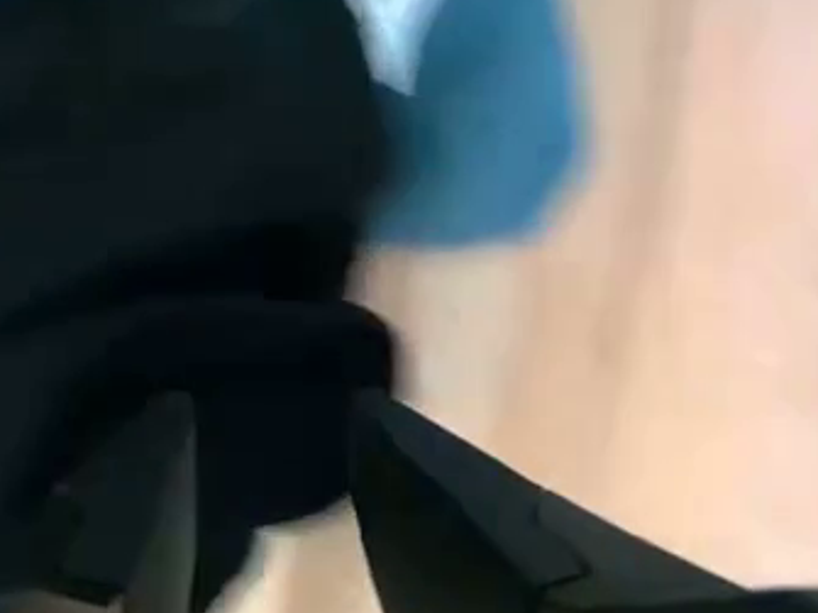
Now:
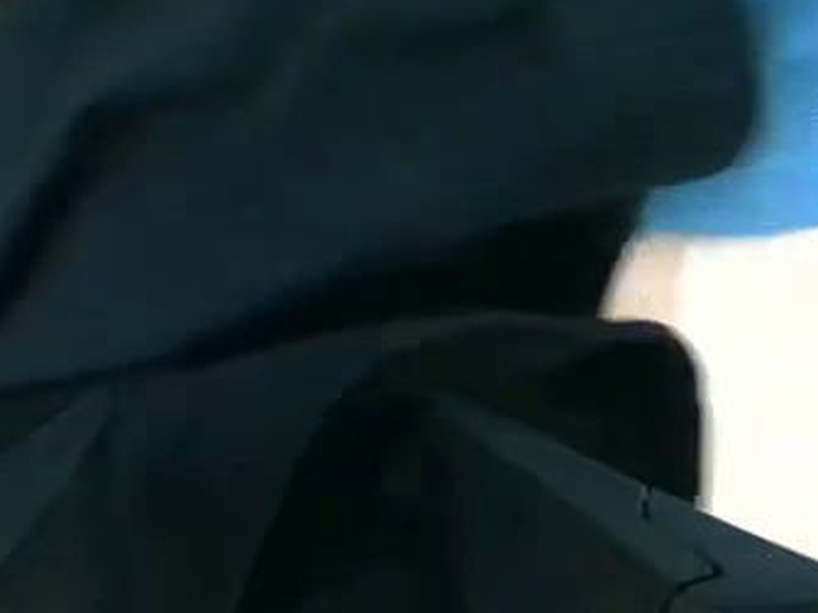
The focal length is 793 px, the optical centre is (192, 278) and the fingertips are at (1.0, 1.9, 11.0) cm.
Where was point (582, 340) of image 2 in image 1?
[306, 322]
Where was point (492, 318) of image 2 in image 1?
[228, 308]
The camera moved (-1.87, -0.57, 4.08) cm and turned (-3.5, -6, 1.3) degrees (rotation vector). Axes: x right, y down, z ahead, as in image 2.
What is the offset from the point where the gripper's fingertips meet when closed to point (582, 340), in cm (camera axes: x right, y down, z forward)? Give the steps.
Same point in image 1: (306, 322)
Lens distortion: small
Corrected for the turn = (306, 322) rotated by (3.5, 6, -1.3) degrees = (393, 270)
Shift in x = 393 - 582 = -189 px
Pixels from centre = 393 - 192 = 201 px
Depth = (focal length * move right - pixels from centre * move ahead) / shift = (793 * (-1.87) - 201 * 4.08) / (-189) = (-1482.91 - 820.08) / (-189) = -2302.99 / (-189) = 12.2 cm
Right of the camera = (x - centre x) * depth / focal length = (582 - 192) * 12.2 / 793 = 6.0 cm
Down from the camera = (y - centre y) * depth / focal length = (340 - 278) * 12.2 / 793 = 1.0 cm
Offset = (right, down, depth) - fingertips = (6.0, 1.0, 12.2) - (1.0, 1.9, 11.0) = (5.0, -0.9, 1.2) cm
Is that point where the fingertips would close? no
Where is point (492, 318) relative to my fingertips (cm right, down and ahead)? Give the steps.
Same point in image 1: (228, 308)
Lens distortion: small
Corrected for the turn = (228, 308) rotated by (3.5, 6, -1.3) degrees = (312, 258)
Shift in x = 312 - 492 = -180 px
Pixels from centre = 312 - 192 = 120 px
Depth = (focal length * move right - pixels from centre * move ahead) / shift = (793 * (-1.87) - 120 * 4.08) / (-180) = (-1482.91 - 489.6) / (-180) = -1972.51 / (-180) = 11.0 cm
Right of the camera = (x - centre x) * depth / focal length = (492 - 192) * 11.0 / 793 = 4.2 cm
Down from the camera = (y - centre y) * depth / focal length = (318 - 278) * 11.0 / 793 = 0.6 cm
Offset = (right, down, depth) - fingertips = (4.2, 0.6, 11.0) - (1.0, 1.9, 11.0) = (3.2, -1.3, 0.0) cm
Is that point where the fingertips would close? maybe
